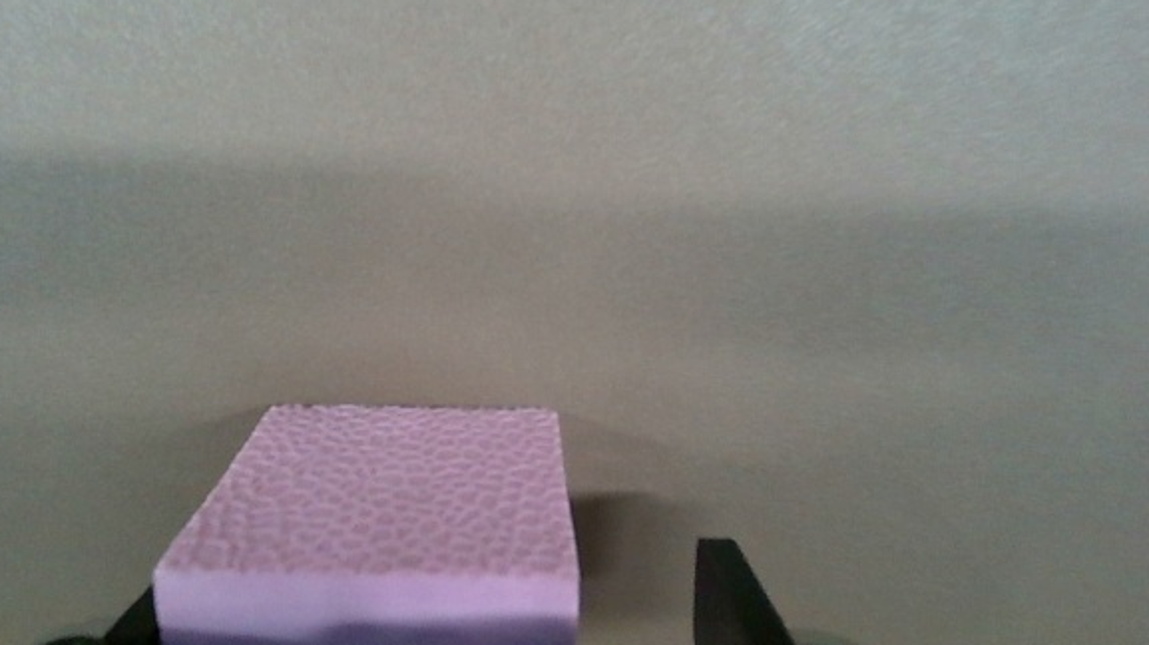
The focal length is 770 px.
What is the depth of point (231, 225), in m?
0.150
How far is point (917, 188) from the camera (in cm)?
15.0
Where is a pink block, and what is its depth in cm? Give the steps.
Location: (367, 594)
Edges: (154, 580), (578, 580)
Size in pixels = 578 − 154 = 424 px
Real size ≈ 5.8 cm
Distance = focal length × real size ÷ size in pixels = 770 × 5.8 ÷ 424 = 10.5 cm
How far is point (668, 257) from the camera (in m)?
0.153
